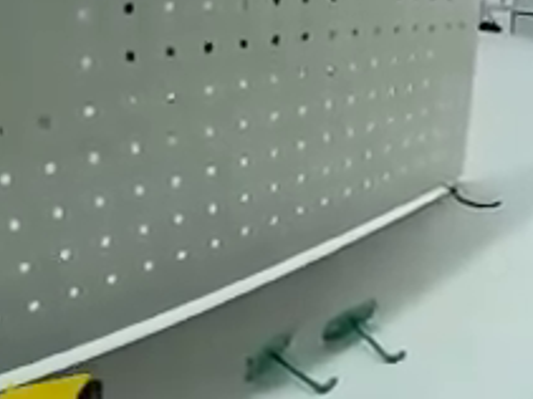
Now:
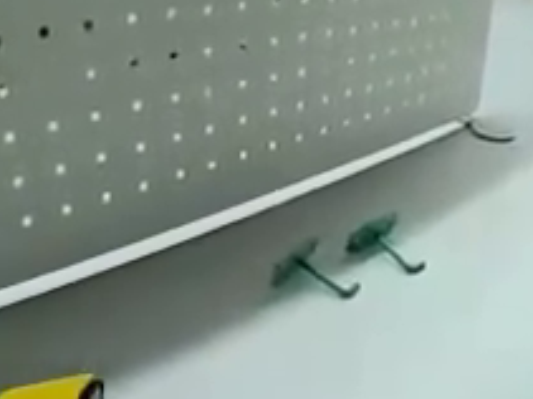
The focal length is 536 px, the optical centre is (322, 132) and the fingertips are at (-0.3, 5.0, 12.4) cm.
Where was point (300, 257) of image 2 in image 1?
[274, 351]
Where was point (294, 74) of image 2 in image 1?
[293, 147]
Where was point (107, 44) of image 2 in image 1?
[99, 130]
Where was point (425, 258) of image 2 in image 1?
[405, 346]
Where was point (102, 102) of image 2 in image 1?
[91, 189]
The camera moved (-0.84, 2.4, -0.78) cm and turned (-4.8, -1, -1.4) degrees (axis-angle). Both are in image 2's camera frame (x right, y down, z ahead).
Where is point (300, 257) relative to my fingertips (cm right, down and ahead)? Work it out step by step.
In image 1: (274, 351)
Lens distortion: too large to triangulate
Depth ≈ 32.6 cm
Right of the camera ≈ -1.3 cm
Down from the camera ≈ 7.8 cm
Offset = (right, down, depth) - fingertips = (-1.3, 7.8, 32.6) - (-0.3, 5.0, 12.4) = (-1.0, 2.8, 20.2) cm
Is that point where the fingertips would close? no
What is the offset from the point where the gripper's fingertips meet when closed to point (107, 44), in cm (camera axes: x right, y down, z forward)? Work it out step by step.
In image 1: (99, 130)
Lens distortion: too large to triangulate
Depth ≈ 27.1 cm
Right of the camera ≈ -11.6 cm
Down from the camera ≈ -4.8 cm
Offset = (right, down, depth) - fingertips = (-11.6, -4.8, 27.1) - (-0.3, 5.0, 12.4) = (-11.3, -9.8, 14.7) cm
Is that point where the fingertips would close? no
